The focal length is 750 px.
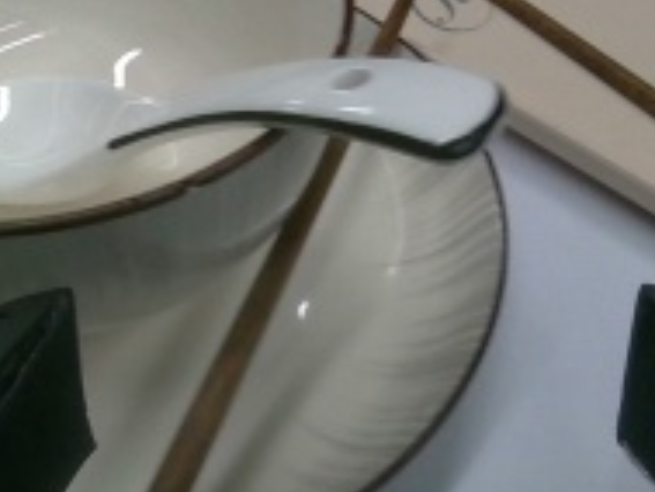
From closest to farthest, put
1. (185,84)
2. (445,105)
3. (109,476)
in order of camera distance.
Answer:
(445,105) → (109,476) → (185,84)

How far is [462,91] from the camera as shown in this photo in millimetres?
102

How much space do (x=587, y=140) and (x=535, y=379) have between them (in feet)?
0.281

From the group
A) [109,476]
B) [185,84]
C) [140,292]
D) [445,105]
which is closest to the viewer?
[445,105]

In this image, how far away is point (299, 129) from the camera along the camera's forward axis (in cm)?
10.8

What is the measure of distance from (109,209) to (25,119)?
80 mm

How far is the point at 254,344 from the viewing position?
159 millimetres

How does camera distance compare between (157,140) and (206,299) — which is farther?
(206,299)

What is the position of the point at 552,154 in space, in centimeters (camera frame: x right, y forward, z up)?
(6.6, 22.9, 2.7)

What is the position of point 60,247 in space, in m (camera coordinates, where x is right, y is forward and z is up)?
(-0.037, 0.103, 0.000)

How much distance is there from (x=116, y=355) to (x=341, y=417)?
0.052m

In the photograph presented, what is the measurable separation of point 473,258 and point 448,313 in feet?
0.047

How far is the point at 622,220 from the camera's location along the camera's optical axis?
0.216m

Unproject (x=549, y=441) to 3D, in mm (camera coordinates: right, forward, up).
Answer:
(50, 170, -44)

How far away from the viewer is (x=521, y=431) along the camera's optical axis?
171 mm

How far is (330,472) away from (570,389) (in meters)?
0.070

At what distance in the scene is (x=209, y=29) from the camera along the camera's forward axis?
17.2cm

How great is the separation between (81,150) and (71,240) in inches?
2.58

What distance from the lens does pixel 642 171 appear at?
227 millimetres

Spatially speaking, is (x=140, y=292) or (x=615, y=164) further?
(x=615, y=164)

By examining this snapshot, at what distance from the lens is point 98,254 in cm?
10.7

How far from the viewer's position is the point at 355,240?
7.41 inches

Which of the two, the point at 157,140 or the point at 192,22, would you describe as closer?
the point at 157,140
